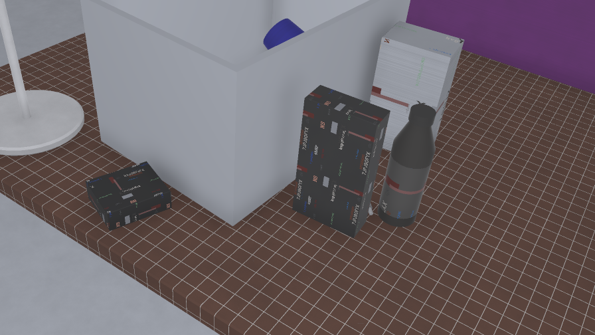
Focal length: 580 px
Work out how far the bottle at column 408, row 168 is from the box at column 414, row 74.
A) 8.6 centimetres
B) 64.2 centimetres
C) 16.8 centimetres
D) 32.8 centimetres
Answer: C) 16.8 centimetres
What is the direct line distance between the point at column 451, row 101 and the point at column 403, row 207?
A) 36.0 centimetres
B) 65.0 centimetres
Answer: A) 36.0 centimetres
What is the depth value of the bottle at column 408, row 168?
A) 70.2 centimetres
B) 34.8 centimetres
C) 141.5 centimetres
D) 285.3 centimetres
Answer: A) 70.2 centimetres
